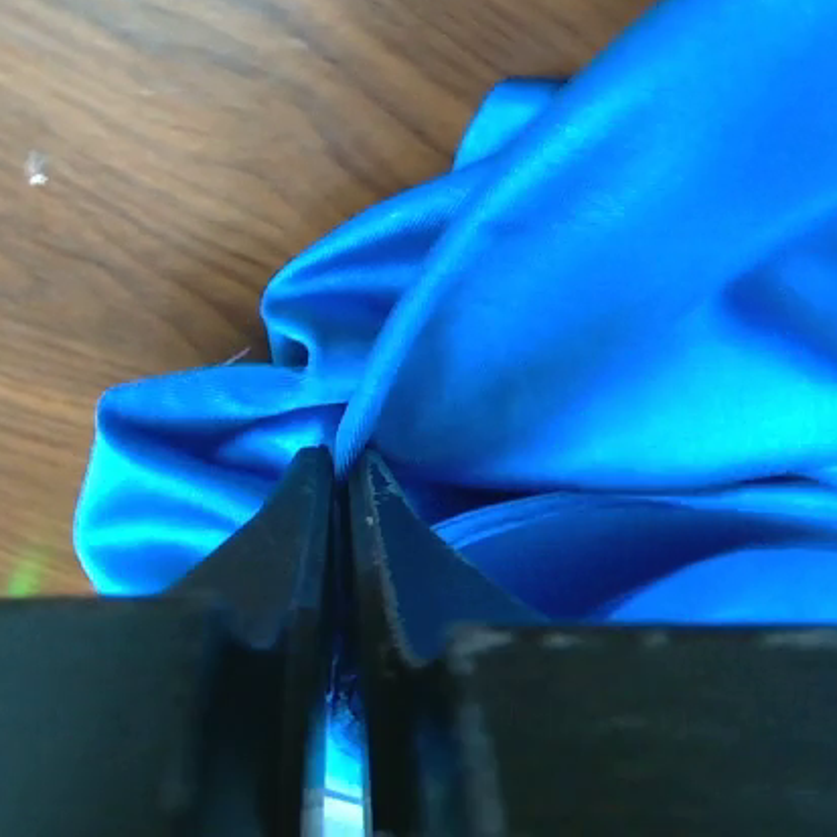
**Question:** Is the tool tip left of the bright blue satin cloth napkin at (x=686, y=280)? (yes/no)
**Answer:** Yes

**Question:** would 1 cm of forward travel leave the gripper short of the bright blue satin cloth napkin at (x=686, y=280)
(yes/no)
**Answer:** Yes

